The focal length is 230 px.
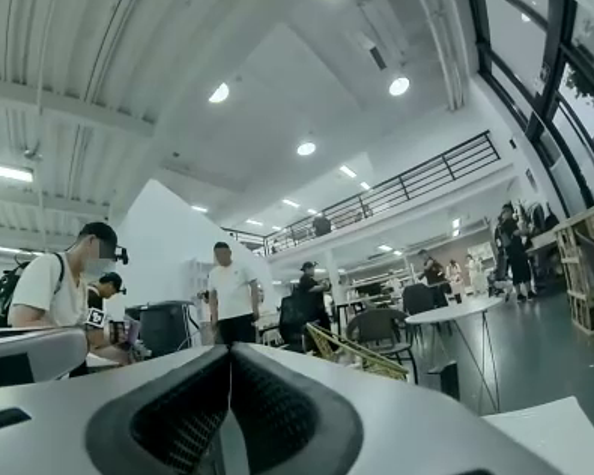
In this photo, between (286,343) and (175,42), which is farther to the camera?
(286,343)

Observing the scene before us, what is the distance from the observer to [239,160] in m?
6.266

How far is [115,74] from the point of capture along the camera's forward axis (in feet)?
3.504

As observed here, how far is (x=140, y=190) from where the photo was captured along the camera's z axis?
212.1cm

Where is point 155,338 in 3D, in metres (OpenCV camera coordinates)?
(-1.495, 1.156, 2.054)

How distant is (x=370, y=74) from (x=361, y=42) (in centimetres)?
126.7

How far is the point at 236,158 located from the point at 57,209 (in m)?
4.894

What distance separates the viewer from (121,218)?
2.388 meters

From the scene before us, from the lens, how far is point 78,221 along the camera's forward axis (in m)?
2.603

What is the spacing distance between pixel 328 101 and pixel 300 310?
4835mm

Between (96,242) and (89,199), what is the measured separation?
2478mm

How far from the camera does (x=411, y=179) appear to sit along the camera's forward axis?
222.30 inches

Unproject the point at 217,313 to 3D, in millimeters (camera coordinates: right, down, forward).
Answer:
(-812, 816, 2229)

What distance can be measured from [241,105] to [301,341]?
15.792 ft

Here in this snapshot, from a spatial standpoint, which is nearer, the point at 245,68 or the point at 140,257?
the point at 140,257

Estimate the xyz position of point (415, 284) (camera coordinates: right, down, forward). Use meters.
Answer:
(1.650, 0.639, 3.106)

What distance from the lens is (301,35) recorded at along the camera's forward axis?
132.74 inches

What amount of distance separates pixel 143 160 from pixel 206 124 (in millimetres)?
3656

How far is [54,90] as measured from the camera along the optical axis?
896 millimetres

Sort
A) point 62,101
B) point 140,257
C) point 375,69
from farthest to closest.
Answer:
point 375,69 > point 140,257 > point 62,101

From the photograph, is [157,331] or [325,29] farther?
[325,29]

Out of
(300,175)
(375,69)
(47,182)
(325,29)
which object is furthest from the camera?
(300,175)

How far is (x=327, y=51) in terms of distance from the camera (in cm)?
379.9
